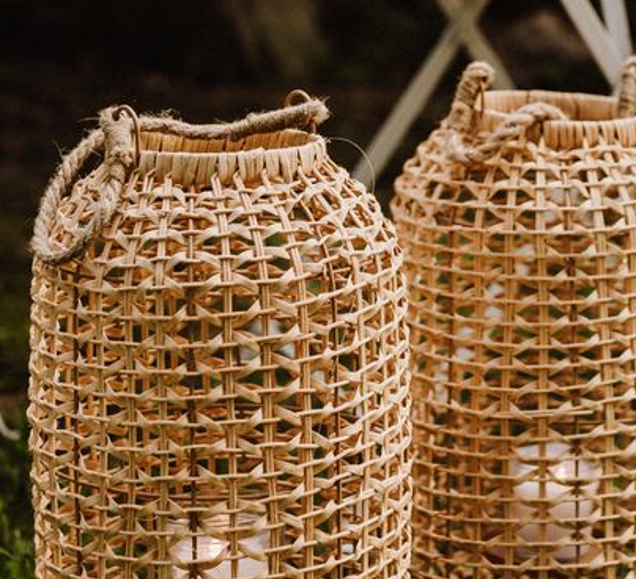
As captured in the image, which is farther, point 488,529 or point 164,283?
point 488,529

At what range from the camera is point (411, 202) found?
220cm

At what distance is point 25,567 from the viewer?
246cm

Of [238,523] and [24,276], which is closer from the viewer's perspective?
[238,523]

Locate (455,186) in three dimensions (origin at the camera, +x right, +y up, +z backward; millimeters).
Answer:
(199, 149, -2102)

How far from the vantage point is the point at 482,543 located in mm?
2076

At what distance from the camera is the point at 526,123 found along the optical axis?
6.63 ft

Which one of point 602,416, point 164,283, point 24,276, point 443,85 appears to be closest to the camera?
point 164,283

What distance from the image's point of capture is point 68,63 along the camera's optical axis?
596 centimetres

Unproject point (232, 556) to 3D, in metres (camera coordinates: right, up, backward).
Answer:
(-0.10, -0.32, -1.76)

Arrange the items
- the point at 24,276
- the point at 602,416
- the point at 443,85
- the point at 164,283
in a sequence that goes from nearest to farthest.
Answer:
the point at 164,283
the point at 602,416
the point at 24,276
the point at 443,85

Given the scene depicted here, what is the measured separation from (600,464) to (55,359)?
792mm

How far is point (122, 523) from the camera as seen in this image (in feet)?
5.86

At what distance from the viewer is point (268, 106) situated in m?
5.52

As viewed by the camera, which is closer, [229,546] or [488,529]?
[229,546]

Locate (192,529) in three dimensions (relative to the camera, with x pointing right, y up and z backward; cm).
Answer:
(-15, -29, -176)

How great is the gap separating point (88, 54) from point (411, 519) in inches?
165

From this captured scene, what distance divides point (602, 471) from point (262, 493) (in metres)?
0.54

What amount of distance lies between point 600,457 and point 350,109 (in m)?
3.56

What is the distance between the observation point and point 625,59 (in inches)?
93.1

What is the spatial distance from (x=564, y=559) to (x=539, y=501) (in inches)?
4.1

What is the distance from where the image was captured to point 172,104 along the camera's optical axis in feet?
18.1

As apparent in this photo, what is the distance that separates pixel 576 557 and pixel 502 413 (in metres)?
0.24
